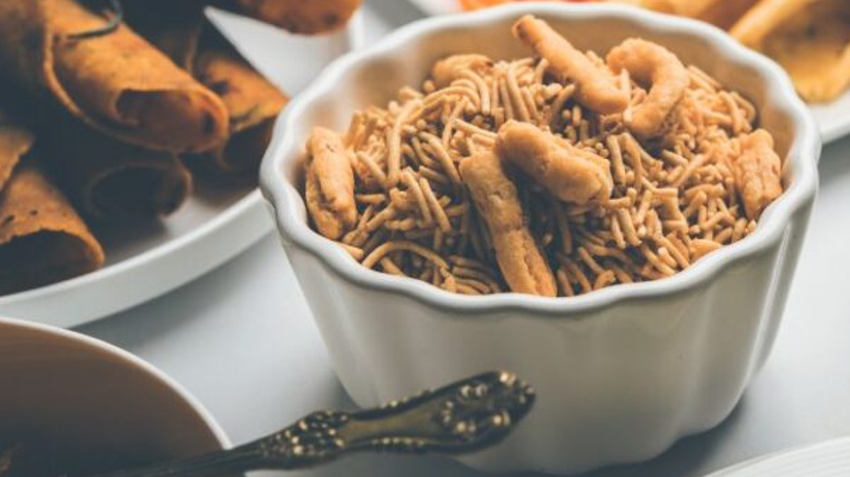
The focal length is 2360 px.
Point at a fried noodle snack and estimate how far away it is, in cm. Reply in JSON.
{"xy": [543, 173], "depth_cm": 52.2}
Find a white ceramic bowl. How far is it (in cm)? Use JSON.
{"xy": [577, 341], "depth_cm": 51.1}
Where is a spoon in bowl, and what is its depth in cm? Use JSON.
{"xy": [324, 442], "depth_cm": 49.0}
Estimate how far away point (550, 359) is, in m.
0.514
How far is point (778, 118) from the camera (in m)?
0.562
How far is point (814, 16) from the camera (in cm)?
67.4
